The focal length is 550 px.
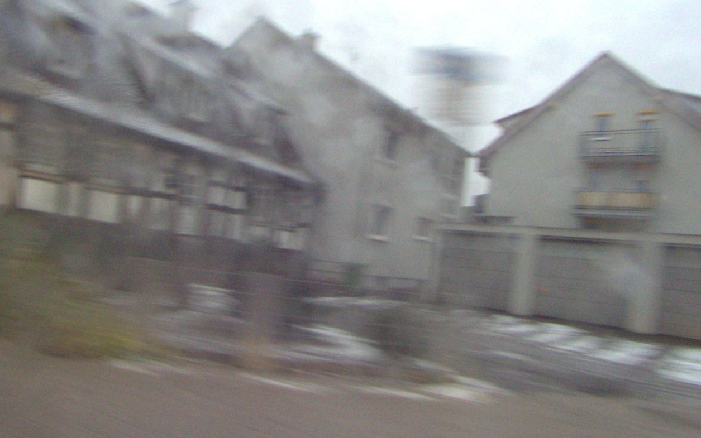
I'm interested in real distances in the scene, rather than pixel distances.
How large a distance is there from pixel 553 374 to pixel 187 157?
10.9m

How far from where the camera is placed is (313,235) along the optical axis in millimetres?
20663

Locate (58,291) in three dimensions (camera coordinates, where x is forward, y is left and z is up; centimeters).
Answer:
(567, 318, -75)

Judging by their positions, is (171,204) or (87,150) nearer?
(87,150)

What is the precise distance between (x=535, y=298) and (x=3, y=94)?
1421cm

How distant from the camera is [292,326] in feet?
24.6

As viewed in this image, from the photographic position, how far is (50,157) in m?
12.3

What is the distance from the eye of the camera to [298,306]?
7854 mm

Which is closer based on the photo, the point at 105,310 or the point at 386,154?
the point at 105,310

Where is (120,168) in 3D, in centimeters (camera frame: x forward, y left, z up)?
(1362, 587, 126)

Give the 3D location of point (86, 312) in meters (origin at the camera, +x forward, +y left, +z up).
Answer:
(5.50, 2.78, -0.94)

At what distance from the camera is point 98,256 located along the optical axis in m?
12.9

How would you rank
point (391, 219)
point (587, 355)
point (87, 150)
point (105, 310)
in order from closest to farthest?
point (105, 310) < point (587, 355) < point (87, 150) < point (391, 219)

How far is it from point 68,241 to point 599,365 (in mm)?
11394

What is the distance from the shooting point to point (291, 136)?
21842mm

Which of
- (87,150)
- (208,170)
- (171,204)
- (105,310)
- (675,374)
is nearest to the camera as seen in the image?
(105,310)

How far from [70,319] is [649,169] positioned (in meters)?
31.0

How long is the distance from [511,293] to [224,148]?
9.63m

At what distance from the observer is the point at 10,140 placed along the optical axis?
441 inches

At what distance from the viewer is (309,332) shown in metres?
7.71

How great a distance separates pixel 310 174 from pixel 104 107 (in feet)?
29.3

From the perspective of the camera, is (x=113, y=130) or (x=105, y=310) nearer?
(x=105, y=310)

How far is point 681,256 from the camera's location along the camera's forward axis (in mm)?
14804
